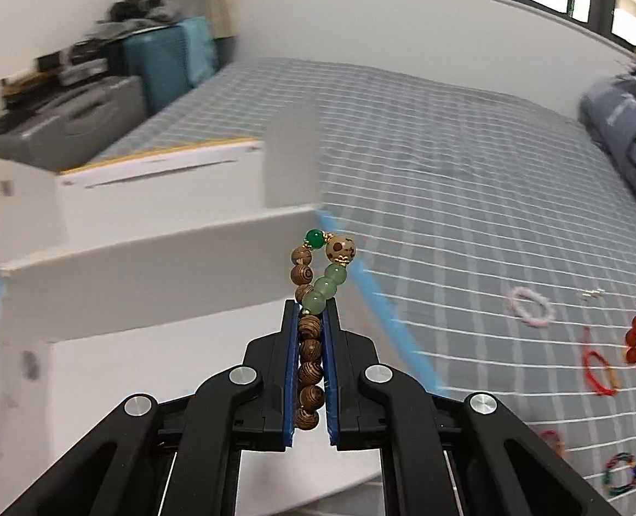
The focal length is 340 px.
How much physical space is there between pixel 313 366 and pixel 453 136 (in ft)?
2.934

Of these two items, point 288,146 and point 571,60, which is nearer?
point 288,146

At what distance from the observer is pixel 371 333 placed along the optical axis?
26.4 centimetres

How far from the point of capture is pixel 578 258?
0.481 m

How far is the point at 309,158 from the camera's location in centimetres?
33.4

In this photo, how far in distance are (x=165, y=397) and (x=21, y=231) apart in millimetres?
249

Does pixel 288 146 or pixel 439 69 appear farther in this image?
pixel 439 69

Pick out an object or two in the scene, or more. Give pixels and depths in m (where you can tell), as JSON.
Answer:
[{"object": "wooden bead bracelet", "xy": [310, 354]}, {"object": "bedspread", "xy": [475, 201], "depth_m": 0.602}, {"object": "multicolour bead ring", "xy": [622, 474]}, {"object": "open white box", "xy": [135, 255], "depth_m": 0.274}, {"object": "red cord bracelet", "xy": [601, 370]}, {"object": "white bead bracelet", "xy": [532, 305]}]

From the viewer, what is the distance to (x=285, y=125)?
393 mm

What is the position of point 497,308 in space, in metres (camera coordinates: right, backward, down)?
(0.232, -0.391, 0.069)

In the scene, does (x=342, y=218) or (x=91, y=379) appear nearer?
(x=91, y=379)

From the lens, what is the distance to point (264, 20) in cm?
104.8

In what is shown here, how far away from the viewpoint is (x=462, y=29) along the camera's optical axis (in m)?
0.917

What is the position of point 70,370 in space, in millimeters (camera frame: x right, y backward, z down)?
(-268, -282, 130)

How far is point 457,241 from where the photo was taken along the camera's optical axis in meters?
0.498

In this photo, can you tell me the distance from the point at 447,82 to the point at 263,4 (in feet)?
2.504

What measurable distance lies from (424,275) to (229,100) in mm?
784

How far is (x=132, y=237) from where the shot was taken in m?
0.266
